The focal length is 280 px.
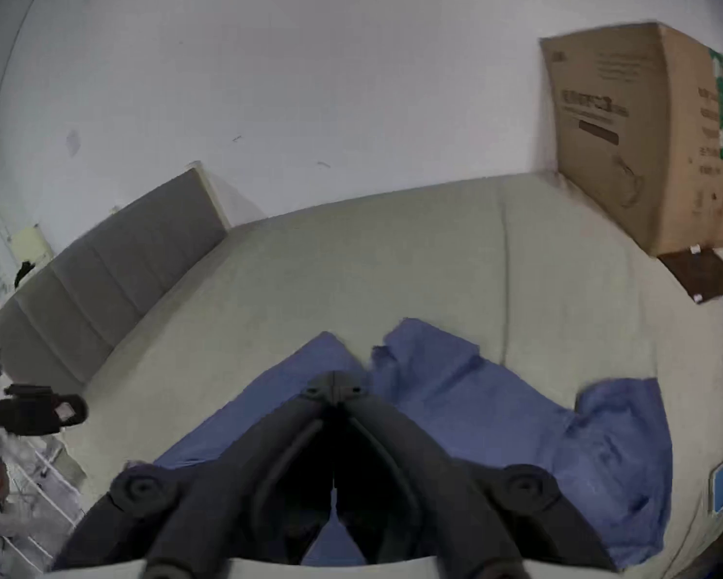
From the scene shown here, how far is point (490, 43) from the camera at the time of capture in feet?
2.004

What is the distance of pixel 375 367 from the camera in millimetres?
416

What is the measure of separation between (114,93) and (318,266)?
1540 millimetres

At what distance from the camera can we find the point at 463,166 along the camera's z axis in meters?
0.924

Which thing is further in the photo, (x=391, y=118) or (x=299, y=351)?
(x=391, y=118)

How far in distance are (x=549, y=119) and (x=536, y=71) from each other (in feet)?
0.608

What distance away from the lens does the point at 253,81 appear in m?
0.799

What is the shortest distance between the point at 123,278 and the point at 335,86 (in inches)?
39.56

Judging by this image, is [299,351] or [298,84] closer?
[299,351]

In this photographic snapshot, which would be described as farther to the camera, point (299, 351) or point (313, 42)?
point (313, 42)

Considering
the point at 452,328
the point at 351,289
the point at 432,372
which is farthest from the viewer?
the point at 351,289

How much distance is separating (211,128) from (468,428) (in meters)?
1.332

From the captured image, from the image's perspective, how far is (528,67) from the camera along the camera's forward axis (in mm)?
634

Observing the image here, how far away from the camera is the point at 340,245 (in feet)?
2.542

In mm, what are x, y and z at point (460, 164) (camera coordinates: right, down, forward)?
(383, -453, 922)

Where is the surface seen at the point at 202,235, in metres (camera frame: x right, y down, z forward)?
(-0.699, -0.227, 1.056)

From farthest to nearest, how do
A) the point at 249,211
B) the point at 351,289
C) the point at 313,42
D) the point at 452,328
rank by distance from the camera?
the point at 249,211 > the point at 313,42 > the point at 351,289 > the point at 452,328

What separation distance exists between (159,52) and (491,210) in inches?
59.79

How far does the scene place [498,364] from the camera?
371 mm

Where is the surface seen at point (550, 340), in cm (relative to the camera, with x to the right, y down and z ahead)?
(29.9, 8.6, 37.0)

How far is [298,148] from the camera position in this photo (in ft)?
3.187

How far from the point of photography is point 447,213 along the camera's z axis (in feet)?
2.510

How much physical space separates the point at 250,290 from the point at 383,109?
759 millimetres
